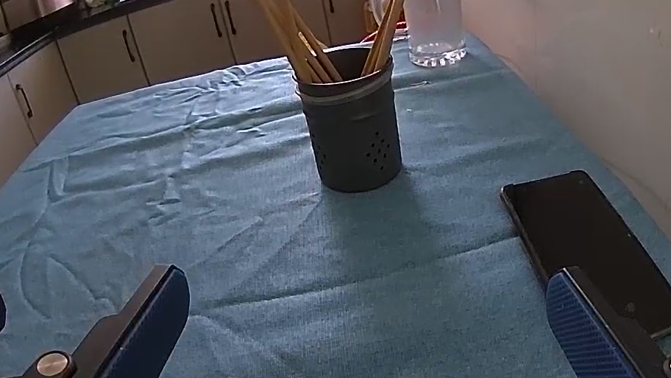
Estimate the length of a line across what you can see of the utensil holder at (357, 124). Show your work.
Physical span ≈ 12.5 cm
Edges: (342, 47), (356, 192)
Span in pixels = √((356 − 342)² + (192 − 47)²) = 146 px
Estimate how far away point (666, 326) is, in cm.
19.8
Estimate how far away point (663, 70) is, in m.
0.393
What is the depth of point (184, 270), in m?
0.315
